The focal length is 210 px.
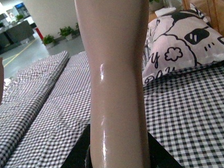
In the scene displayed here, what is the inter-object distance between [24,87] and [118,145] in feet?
5.002

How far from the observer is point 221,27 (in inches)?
34.40

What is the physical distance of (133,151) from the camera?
0.248 feet

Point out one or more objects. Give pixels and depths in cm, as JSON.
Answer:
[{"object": "beige brush handle", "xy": [112, 63], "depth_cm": 9.0}]

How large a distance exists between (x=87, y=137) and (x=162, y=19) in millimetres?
1021

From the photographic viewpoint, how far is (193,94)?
792mm

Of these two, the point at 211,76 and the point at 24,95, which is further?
the point at 24,95

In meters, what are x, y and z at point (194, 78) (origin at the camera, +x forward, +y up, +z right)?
(0.871, 0.020, 0.336)

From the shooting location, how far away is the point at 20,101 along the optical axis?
1279 millimetres

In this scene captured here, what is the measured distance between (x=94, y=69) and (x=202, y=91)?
777 millimetres

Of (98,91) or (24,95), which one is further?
(24,95)

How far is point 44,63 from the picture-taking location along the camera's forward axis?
1780 mm

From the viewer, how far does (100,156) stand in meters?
0.076

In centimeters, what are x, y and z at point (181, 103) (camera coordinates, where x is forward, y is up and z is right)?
(77.7, -7.2, 25.5)

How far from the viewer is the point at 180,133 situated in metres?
0.663

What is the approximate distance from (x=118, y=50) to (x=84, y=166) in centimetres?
4.9

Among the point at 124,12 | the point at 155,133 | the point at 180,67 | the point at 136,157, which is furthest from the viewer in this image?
the point at 180,67

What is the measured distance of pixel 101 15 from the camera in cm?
9.7
